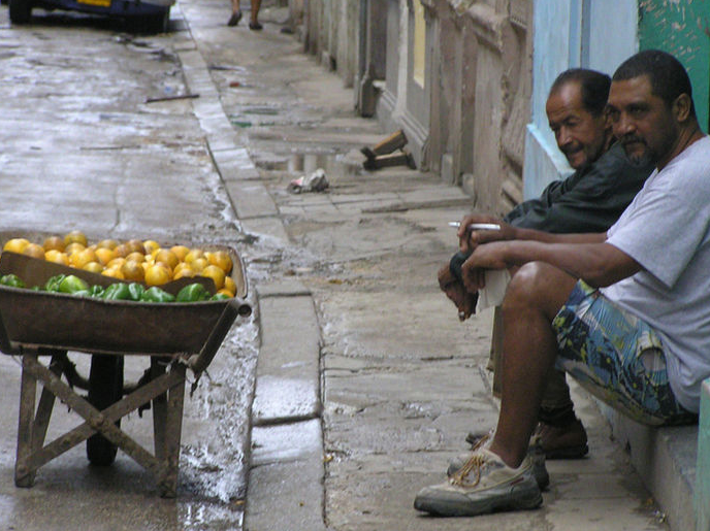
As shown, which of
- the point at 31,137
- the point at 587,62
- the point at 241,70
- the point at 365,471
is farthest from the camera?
the point at 241,70

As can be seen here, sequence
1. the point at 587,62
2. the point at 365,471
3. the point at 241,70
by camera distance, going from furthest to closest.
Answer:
the point at 241,70 > the point at 587,62 > the point at 365,471

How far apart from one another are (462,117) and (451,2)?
0.87 m

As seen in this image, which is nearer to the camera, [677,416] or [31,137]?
[677,416]

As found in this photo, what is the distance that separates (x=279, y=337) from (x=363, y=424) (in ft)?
8.20

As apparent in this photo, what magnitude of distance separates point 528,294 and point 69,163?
14019 millimetres

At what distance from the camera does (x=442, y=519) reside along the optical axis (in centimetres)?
815

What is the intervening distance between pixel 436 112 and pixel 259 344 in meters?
8.04

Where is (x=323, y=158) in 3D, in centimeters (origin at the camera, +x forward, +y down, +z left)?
(2314, -93, 27)

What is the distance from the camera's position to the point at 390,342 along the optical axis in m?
12.3

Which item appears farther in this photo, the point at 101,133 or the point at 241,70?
the point at 241,70

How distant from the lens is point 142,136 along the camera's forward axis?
957 inches

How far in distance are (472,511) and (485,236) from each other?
2.87ft

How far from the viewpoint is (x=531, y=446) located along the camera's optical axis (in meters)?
8.73

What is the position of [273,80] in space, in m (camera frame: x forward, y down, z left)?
(32.36, -2.23, 0.98)

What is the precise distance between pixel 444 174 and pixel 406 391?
9547 millimetres

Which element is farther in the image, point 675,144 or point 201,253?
point 201,253

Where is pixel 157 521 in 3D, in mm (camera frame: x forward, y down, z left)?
(8490, 810, 626)

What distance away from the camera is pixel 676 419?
794cm

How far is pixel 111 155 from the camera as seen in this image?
22386 millimetres

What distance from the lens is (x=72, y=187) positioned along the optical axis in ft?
64.5

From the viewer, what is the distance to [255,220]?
713 inches

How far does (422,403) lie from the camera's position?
413 inches
